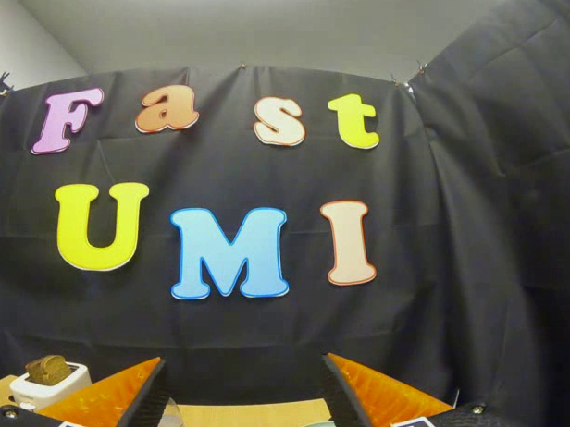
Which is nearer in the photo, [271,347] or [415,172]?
[271,347]

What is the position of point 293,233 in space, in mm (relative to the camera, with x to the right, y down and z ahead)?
(29, 72, 960)

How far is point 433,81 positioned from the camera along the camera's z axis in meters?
1.132

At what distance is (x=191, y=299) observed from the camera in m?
0.846

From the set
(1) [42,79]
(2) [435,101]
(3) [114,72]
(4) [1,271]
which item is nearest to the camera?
(4) [1,271]

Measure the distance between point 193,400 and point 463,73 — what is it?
170.4cm

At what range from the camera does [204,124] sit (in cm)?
101.7

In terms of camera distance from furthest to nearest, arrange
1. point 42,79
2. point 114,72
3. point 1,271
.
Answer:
point 42,79, point 114,72, point 1,271

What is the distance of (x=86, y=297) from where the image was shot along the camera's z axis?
782mm

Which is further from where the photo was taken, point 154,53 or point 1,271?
point 154,53

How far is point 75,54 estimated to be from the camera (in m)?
1.860

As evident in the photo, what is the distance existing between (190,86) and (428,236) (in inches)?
43.07

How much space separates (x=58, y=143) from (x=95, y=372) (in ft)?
3.133

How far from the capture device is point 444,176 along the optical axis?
1040mm

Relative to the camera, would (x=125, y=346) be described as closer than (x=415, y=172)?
Yes

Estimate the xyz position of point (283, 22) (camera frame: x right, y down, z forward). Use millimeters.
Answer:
(67, -1788, 1976)

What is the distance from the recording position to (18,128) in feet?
2.750

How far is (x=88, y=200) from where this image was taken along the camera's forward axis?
832 millimetres

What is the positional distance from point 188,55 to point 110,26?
81.5 cm

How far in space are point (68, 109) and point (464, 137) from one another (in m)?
1.544

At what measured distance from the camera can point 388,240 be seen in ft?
3.279

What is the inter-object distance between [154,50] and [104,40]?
493 millimetres

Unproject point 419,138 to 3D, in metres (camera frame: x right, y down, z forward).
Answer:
(0.590, -0.374, 1.164)
